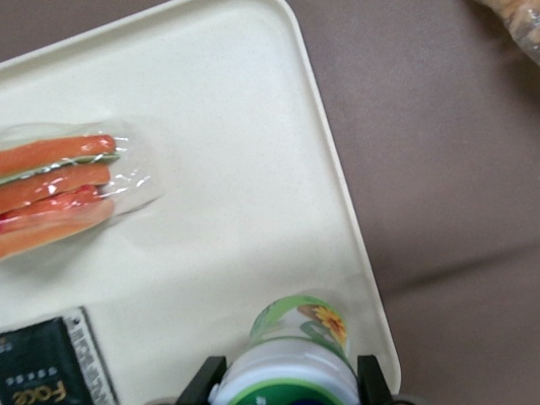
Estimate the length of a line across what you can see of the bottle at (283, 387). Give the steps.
Actual size ~ 4.7 cm
Edge pixels: (213, 387), (357, 387)
Size in pixels = 357 - 213 = 144 px
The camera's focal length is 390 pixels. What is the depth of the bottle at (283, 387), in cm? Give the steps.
Distance from the camera = focal length * actual size / size in pixels = 390 * 4.7 / 144 = 12.7 cm
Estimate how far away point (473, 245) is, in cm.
23.2
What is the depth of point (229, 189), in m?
0.234
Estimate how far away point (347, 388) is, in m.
0.124
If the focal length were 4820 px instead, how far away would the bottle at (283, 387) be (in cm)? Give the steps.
Distance from the camera = focal length * actual size / size in pixels = 4820 * 4.7 / 144 = 157.3 cm
